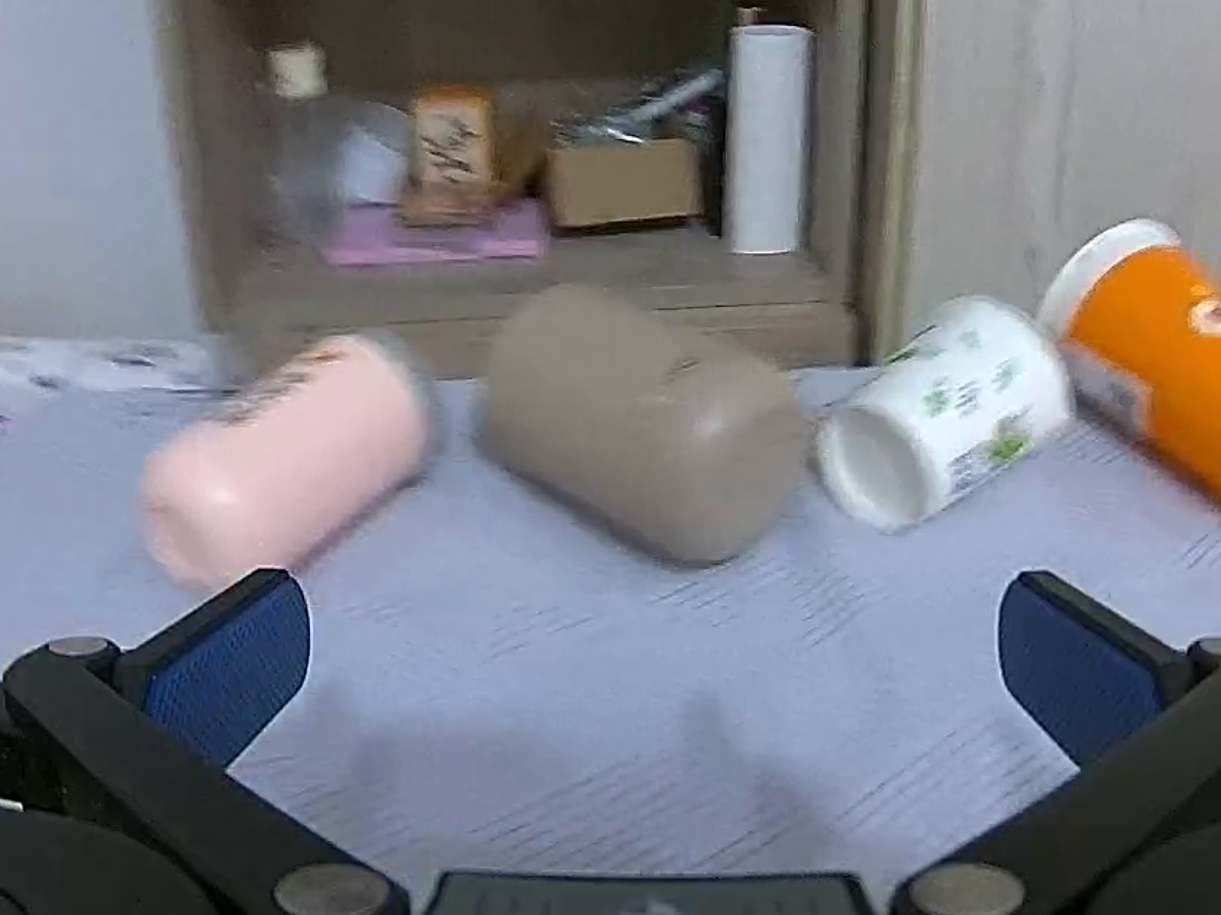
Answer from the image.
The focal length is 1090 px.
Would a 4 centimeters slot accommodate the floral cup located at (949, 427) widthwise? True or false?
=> false
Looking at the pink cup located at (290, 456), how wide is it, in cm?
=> I'd estimate 6.3 centimeters.
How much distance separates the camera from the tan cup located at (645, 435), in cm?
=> Roughly 35.4 centimeters.
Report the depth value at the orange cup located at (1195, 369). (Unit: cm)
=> Approximately 39.8 centimeters.
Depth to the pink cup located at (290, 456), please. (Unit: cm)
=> I'd say 35.5 centimeters.
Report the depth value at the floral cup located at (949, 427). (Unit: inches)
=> Approximately 14.8 inches.
